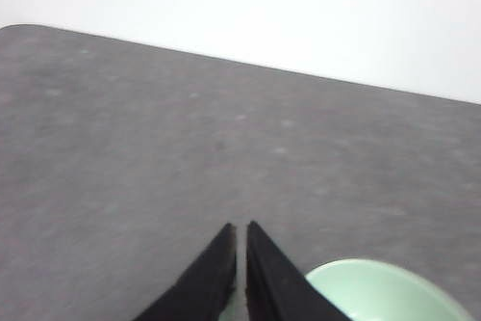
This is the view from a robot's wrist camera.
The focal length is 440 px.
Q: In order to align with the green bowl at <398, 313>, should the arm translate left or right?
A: right
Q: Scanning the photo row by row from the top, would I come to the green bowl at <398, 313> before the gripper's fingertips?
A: no
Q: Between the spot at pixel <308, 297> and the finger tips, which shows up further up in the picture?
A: the finger tips
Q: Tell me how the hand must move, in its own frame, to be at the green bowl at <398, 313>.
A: right by 11.8 cm, then down by 17.7 cm, then forward by 16.0 cm
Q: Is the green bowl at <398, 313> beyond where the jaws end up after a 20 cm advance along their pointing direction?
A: no
